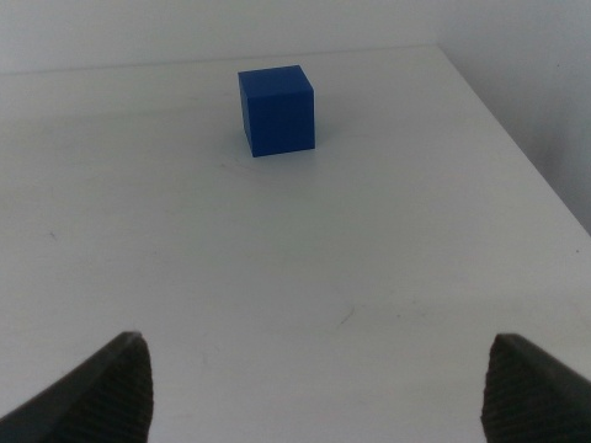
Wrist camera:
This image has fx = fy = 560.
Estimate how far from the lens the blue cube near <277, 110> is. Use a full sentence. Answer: Along the camera's viewing axis, the blue cube near <277, 110> is 425 mm out.
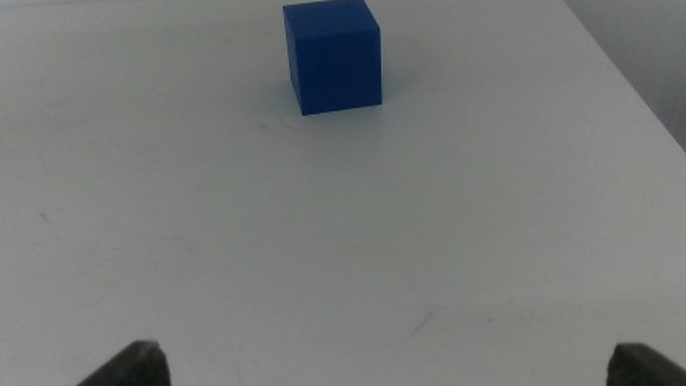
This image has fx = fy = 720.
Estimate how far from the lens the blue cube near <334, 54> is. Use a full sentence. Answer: Along the camera's viewing axis, the blue cube near <334, 54> is 426 mm out.
